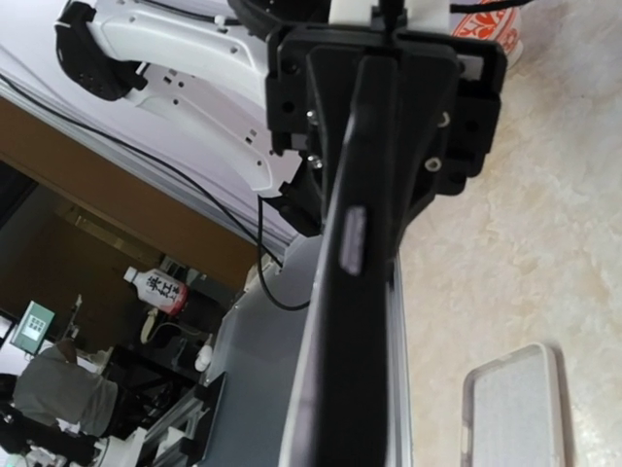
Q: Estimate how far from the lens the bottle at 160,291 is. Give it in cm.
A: 101.6 cm
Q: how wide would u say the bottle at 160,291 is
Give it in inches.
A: 2.8 in
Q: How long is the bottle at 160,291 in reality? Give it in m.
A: 0.144 m
